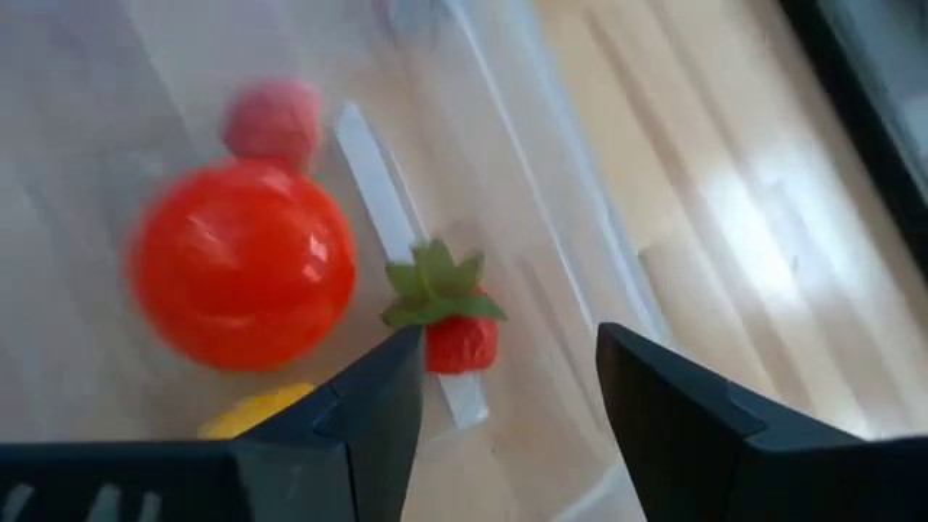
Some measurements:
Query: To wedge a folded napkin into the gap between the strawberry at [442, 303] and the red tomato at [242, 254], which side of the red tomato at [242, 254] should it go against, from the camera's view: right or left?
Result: right
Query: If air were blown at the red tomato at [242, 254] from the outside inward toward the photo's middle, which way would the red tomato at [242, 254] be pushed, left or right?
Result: right
